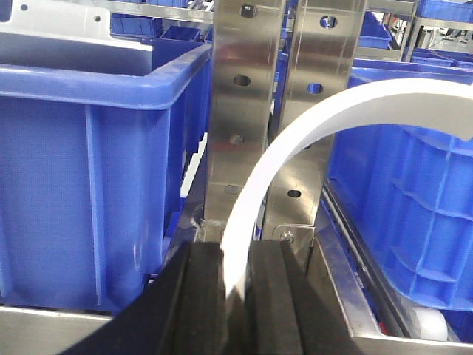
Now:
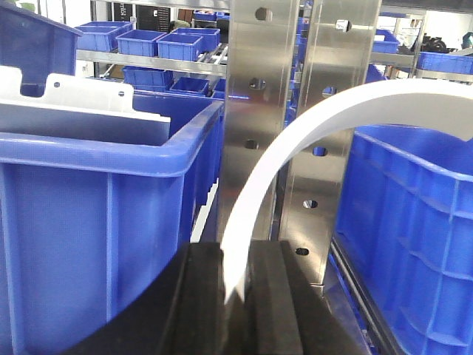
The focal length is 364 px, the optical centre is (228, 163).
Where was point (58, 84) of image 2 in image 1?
[25, 7]
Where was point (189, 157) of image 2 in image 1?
[175, 90]
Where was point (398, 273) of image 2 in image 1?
[390, 214]
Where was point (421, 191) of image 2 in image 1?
[419, 131]
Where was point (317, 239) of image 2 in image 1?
[309, 183]
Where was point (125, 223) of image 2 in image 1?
[108, 161]
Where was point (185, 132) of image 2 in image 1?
[170, 66]
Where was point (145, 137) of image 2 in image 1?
[126, 68]
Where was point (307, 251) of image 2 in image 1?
[299, 193]
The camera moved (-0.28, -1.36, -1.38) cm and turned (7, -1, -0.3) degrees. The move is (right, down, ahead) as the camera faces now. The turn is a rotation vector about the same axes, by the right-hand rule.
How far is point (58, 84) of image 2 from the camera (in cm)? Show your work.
Match in image 1: (25, 7)
Lens distortion: small
Without the rotation = (25, 7) rotated by (-7, 1, 0.3) degrees = (42, 57)
Shift in y = 57 − 84 = -27 px
Pixels from centre = 57 − 163 = -106 px
Depth = (focal length × move down − pixels from centre × move ahead) ÷ shift = (364 × (-1.36) − (-106) × (-1.38)) ÷ (-27) = (-495.04 − 146.28) ÷ (-27) = -641.32 ÷ (-27) = 23.8 cm
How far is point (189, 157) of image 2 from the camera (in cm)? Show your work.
Match in image 1: (175, 90)
Lens distortion: small
Without the rotation = (175, 90) rotated by (-7, 1, 0.3) degrees = (183, 135)
Shift in y = 135 − 157 = -22 px
Pixels from centre = 135 − 163 = -28 px
Depth = (focal length × move down − pixels from centre × move ahead) ÷ shift = (364 × (-1.36) − (-28) × (-1.38)) ÷ (-22) = (-495.04 − 38.64) ÷ (-22) = -533.68 ÷ (-22) = 24.3 cm
